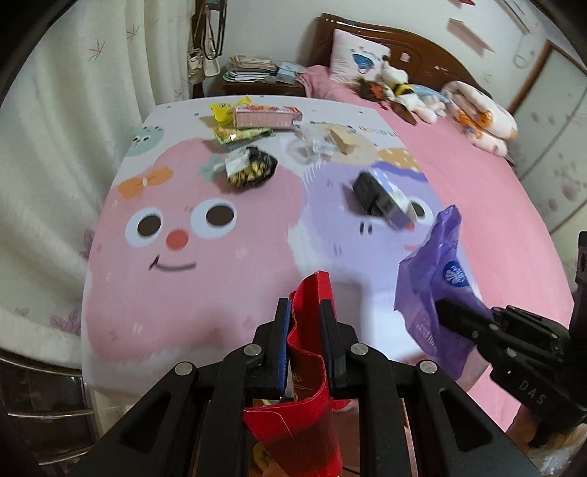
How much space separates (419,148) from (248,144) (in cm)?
79.2

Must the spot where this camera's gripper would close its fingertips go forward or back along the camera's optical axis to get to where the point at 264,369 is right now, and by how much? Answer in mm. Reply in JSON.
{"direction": "back", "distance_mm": 59}

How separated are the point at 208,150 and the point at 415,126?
3.538 ft

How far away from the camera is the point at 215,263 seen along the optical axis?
283 millimetres

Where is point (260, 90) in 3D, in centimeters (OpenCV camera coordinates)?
(-23.5, -88.7, 103.4)

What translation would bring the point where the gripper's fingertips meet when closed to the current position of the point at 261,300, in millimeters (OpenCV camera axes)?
(-50, 28, 141)

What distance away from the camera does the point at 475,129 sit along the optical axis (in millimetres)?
1145

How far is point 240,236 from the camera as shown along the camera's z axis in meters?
0.309

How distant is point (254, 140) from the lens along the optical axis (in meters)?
0.415

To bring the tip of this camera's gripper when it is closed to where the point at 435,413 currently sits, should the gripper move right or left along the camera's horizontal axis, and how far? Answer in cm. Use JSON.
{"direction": "right", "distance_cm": 3.8}

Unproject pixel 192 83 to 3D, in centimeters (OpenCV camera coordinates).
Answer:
(-61.3, -92.1, 89.7)

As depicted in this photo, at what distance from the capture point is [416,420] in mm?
50

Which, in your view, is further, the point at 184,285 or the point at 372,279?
the point at 372,279

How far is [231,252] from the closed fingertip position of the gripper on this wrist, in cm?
19.2

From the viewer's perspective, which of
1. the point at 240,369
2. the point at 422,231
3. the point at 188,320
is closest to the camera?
the point at 240,369

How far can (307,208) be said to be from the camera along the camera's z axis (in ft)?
1.156

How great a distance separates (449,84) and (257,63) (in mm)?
1510

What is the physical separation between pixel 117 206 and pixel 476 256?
3.113 feet

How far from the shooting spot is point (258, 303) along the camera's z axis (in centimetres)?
27.0

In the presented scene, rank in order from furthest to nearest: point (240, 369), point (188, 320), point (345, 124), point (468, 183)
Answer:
point (468, 183) → point (345, 124) → point (188, 320) → point (240, 369)

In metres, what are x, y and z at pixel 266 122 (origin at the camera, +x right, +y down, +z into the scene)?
(-0.073, -0.261, 0.412)

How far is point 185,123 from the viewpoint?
427 millimetres

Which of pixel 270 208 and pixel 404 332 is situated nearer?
pixel 404 332

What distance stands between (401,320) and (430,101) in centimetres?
159.5

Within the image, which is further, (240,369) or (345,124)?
(345,124)

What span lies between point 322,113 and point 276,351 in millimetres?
605

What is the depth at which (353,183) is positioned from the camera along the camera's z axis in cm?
40.2
